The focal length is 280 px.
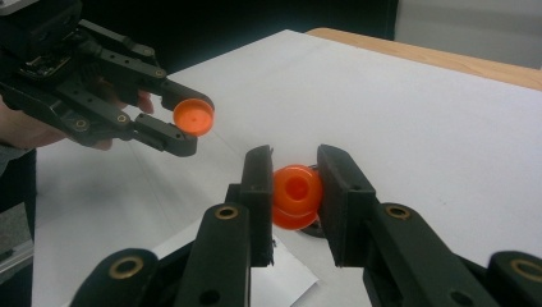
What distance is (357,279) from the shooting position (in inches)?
7.08

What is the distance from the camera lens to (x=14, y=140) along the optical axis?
21.6 centimetres

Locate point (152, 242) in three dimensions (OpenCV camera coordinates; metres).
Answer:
(-0.097, 0.074, 0.228)

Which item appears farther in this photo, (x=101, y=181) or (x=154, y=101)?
(x=154, y=101)

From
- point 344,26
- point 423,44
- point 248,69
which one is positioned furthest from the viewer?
point 423,44

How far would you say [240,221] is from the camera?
0.066m

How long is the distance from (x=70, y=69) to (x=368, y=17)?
132.0cm

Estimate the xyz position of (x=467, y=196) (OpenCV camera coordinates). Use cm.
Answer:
(15.3, 3.4, 21.4)

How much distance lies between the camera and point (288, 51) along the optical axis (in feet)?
1.646

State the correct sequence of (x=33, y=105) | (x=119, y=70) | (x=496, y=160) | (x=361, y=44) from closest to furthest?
(x=33, y=105) → (x=119, y=70) → (x=496, y=160) → (x=361, y=44)

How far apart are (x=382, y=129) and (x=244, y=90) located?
20.9 centimetres

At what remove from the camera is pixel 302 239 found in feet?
0.685

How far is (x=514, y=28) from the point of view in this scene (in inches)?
47.67

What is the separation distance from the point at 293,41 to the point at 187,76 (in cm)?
21.2

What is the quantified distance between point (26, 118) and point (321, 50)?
418 mm

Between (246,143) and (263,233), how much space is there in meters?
0.243

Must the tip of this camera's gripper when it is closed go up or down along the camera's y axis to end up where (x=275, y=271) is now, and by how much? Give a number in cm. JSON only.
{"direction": "down", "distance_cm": 7.6}

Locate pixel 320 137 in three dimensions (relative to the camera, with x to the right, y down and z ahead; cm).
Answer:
(5.4, -1.7, 30.0)

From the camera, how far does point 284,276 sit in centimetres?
18.8

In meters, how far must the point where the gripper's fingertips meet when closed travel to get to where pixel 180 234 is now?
0.155

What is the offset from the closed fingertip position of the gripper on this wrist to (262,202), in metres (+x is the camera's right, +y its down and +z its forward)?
(-0.011, 0.006, -0.040)

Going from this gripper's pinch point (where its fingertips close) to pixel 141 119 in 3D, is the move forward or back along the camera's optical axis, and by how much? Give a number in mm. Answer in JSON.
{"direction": "forward", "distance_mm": 60}

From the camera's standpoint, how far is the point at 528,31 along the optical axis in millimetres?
1187

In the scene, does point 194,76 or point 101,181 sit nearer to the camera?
point 101,181

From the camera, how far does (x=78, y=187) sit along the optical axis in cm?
29.9

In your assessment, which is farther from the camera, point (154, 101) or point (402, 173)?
point (154, 101)

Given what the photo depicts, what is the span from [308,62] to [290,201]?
403 millimetres
